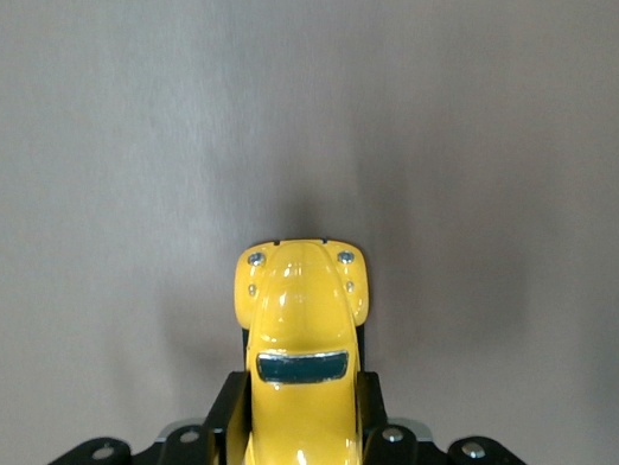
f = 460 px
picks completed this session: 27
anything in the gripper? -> yes, a yellow toy car
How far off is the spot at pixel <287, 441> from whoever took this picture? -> ~15.0 centimetres
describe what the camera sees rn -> A glossy yellow toy car sits between black gripper fingers at the bottom of the frame, above a plain grey, brushed-looking surface.
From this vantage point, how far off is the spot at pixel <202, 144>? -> ~17.0 centimetres
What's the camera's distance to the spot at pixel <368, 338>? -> ~18.1 centimetres
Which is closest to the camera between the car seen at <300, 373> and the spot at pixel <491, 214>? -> The car seen at <300, 373>
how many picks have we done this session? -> 27 picks
